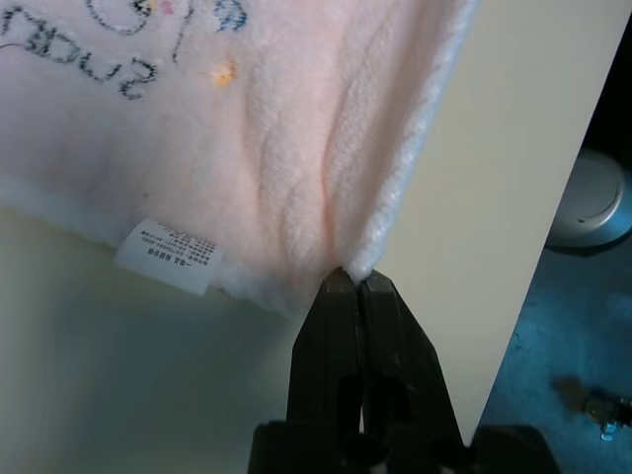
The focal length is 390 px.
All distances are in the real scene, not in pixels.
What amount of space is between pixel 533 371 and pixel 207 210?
1174 mm

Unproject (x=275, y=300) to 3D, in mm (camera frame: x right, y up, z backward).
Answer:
(-13, -19, -131)

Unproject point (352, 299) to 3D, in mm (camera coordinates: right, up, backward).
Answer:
(9, -14, -94)

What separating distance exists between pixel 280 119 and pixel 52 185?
0.234 feet

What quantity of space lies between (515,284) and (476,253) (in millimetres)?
26

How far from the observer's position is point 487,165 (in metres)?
0.162

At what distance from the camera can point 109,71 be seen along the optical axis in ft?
0.393

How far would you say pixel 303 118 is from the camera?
0.123 m

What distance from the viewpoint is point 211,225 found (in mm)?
119

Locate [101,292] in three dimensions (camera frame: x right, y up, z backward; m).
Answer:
(-0.068, -0.016, -0.126)

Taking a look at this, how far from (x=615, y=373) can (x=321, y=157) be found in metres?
1.383

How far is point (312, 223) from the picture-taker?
12.1 centimetres

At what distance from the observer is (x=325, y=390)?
0.068 meters

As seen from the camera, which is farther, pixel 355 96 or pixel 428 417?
pixel 355 96

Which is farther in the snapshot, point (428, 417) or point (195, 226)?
point (195, 226)

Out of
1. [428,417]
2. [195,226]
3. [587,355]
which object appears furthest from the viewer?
[587,355]

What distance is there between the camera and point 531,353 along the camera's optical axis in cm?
104.3

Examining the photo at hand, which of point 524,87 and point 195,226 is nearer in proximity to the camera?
point 195,226

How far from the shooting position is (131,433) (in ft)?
0.433

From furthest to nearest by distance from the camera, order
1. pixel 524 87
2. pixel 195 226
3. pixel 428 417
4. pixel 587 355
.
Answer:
1. pixel 587 355
2. pixel 524 87
3. pixel 195 226
4. pixel 428 417

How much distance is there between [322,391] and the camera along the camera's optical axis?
0.068 metres

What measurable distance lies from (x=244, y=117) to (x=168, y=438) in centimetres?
11.1

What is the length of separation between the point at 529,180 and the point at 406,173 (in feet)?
0.282
